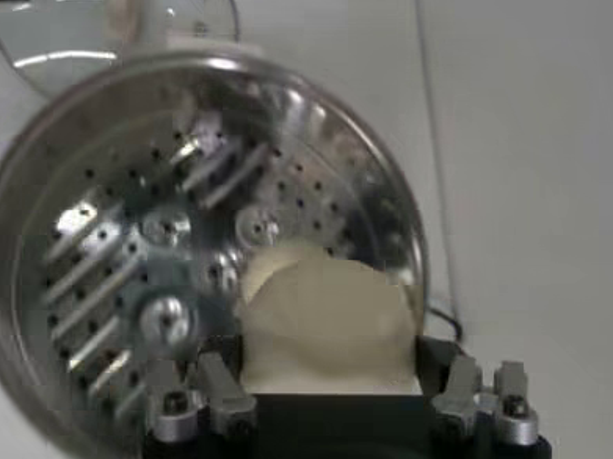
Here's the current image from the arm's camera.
When pixel column 259, row 28 and pixel column 286, row 80 are compared by distance to the camera, the closer is pixel column 286, row 80.
Pixel column 398, row 22 has a depth from the camera of 0.759 m.
The distance from the camera to pixel column 184, row 409 is 0.147 m.
The estimated depth of pixel column 91, row 351 from the camera is 0.363 m.
